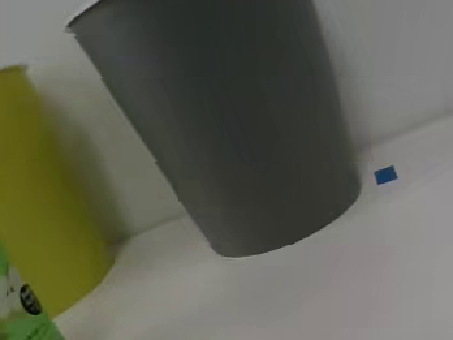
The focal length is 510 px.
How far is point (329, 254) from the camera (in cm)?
38.6
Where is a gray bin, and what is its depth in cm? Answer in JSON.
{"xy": [229, 72], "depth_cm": 36.7}
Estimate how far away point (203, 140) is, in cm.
39.4
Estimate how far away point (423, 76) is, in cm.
53.5
